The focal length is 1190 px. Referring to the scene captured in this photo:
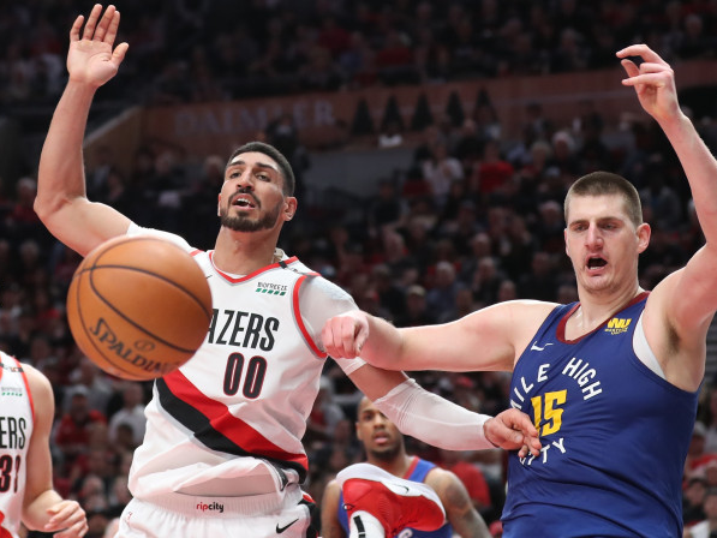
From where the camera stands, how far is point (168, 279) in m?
4.37

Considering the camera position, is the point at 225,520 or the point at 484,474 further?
the point at 484,474

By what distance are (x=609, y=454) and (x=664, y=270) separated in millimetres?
9284

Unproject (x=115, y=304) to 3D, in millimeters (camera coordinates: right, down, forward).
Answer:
(-872, 127, 4290)

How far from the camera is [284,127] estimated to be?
59.0ft

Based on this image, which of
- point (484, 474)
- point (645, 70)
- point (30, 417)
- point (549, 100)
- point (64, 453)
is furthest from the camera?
point (549, 100)

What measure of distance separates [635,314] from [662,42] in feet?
46.5

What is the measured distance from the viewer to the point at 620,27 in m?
18.1

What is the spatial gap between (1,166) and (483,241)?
10472 millimetres

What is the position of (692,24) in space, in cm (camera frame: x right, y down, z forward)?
(495, -362, 1761)

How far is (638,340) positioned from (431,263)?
35.6 ft

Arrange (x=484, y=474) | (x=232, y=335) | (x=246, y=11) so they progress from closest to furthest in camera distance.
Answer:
(x=232, y=335)
(x=484, y=474)
(x=246, y=11)

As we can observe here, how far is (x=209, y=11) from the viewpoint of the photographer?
910 inches

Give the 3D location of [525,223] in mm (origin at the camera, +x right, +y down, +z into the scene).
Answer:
(2059, -555, 14661)

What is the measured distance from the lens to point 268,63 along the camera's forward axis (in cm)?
2102

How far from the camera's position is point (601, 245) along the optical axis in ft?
14.2

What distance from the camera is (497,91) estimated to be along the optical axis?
18730 mm

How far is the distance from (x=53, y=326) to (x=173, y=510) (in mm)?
10933

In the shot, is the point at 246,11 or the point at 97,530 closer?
the point at 97,530

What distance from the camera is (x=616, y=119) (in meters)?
18.1

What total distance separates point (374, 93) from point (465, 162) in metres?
3.43

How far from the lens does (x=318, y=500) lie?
10.8 meters

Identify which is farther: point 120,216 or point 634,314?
point 120,216
